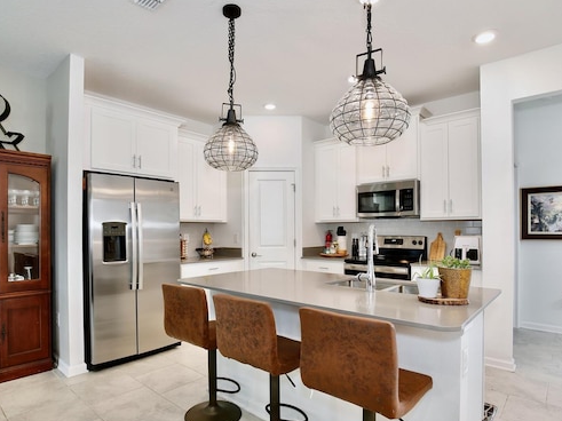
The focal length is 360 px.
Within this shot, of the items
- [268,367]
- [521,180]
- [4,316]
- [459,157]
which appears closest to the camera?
[268,367]

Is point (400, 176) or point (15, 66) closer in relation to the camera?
point (15, 66)

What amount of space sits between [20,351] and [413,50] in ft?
14.0

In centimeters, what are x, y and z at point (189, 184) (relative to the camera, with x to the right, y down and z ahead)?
(-117, -32, 452)

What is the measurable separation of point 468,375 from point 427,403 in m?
0.28

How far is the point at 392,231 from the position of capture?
468cm

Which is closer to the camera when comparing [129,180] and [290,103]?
[129,180]

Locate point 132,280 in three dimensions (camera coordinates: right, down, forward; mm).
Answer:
(-1456, 689, 3420)

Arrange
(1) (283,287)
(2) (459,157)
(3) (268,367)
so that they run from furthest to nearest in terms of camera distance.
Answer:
(2) (459,157) → (1) (283,287) → (3) (268,367)

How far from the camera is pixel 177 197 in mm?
3897

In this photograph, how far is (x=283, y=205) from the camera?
4791mm

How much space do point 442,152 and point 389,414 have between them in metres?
3.26

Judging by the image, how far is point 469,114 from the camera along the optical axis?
12.5 ft

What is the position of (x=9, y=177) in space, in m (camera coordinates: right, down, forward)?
(-2.34, -0.28, 3.01)

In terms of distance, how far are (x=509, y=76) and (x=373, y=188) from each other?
1.73 m

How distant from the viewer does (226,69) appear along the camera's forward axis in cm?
343

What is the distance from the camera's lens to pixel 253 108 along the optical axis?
4.52 meters

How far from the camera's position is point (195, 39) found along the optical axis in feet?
9.48

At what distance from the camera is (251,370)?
2501mm

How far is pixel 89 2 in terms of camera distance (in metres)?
2.40

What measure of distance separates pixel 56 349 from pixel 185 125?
123 inches

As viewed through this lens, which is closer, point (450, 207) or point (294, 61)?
point (294, 61)

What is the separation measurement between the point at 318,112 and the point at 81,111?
280 cm
